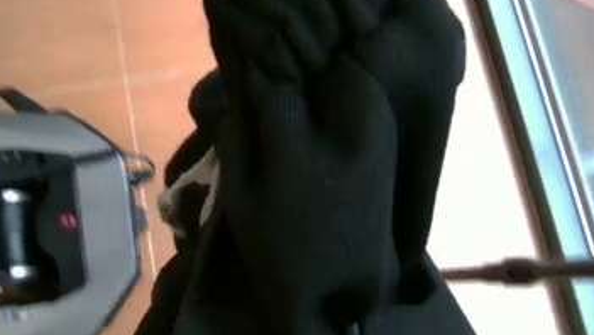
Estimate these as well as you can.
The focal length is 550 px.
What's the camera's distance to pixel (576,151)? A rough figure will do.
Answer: Around 143 cm.
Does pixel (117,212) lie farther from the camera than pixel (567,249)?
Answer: No
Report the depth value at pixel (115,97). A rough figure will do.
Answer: Pixel (115,97) sits about 131 cm away.
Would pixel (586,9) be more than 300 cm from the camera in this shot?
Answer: No
